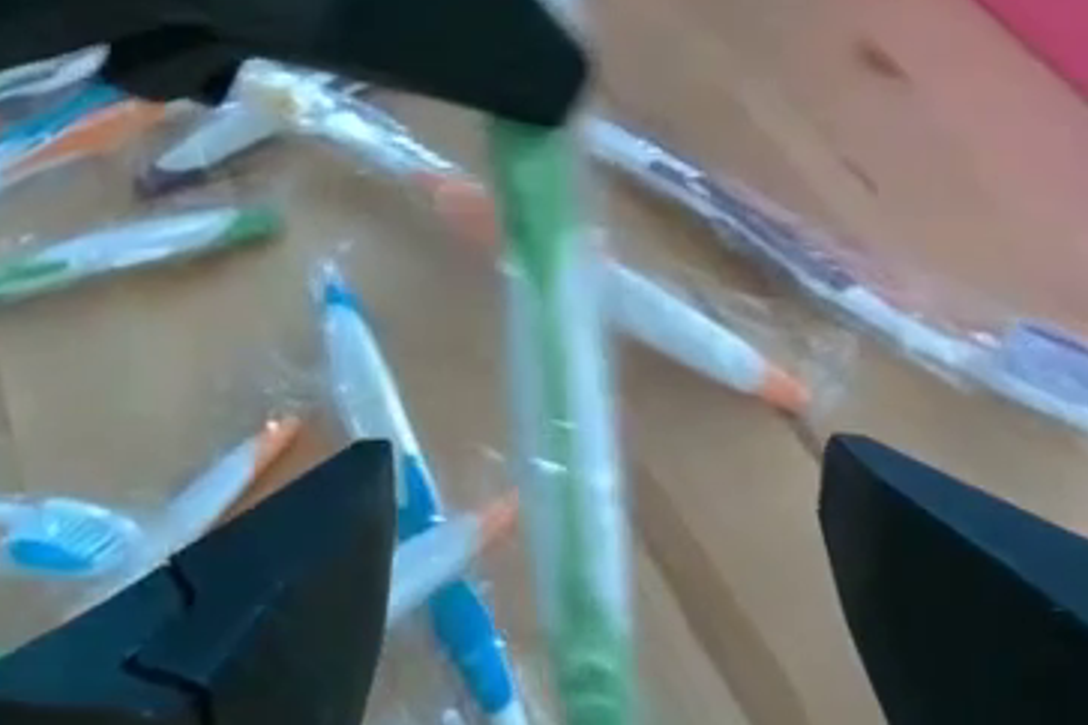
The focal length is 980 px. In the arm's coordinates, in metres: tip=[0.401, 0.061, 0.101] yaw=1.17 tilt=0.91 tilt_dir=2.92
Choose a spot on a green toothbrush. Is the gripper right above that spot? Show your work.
Green toothbrush: pixel (558, 355)
Where the gripper would land: (706, 678)
Gap right in the picture ≈ -0.011 m
Gap up in the picture ≈ 0.024 m
Picture right, in the arm's axes = (cos(yaw), sin(yaw)) = (cos(1.17), sin(1.17)) = (0.390, 0.921)
Picture up, in the arm's axes = (-sin(yaw), cos(yaw)) = (-0.921, 0.390)
Move = gap right · picture right + gap up · picture up = -0.011 · (0.390, 0.921) + 0.024 · (-0.921, 0.390) = (-0.026, -0.001) m
Target = tip + move = (0.401, 0.061) + (-0.026, -0.001) = (0.375, 0.060) m
Distance to move = √((-0.026)² + (-0.001)²) = 0.026 m
Lined up (within 0.02 m)? 0.026 ≥ 0.02, so no
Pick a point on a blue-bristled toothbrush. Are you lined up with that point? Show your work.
Blue-bristled toothbrush: pixel (52, 537)
Where the gripper would land: (706, 678)
Gap right in the picture ≈ -0.144 m
Gap up in the picture ≈ 0.030 m
Picture right, in the arm's axes = (cos(yaw), sin(yaw)) = (cos(1.17), sin(1.17)) = (0.390, 0.921)
Picture up, in the arm's axes = (-sin(yaw), cos(yaw)) = (-0.921, 0.390)
Move = gap right · picture right + gap up · picture up = -0.144 · (0.390, 0.921) + 0.030 · (-0.921, 0.390) = (-0.084, -0.121) m
Target = tip + move = (0.401, 0.061) + (-0.084, -0.121) = (0.317, -0.060) m
Distance to move = √((-0.084)² + (-0.121)²) = 0.147 m
Lined up (within 0.02 m)? 0.147 ≥ 0.02, so no
